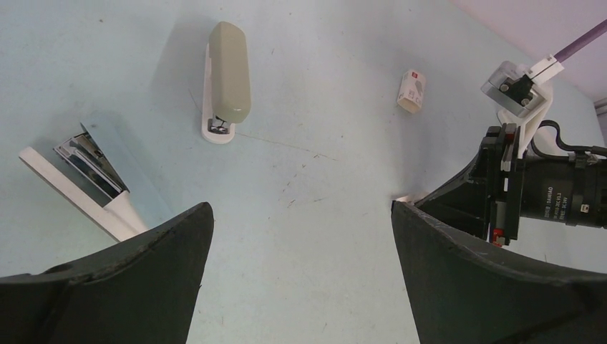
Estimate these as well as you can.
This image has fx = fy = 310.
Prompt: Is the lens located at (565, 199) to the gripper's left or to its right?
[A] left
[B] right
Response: B

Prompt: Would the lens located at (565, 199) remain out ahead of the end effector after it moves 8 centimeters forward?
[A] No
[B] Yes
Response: A

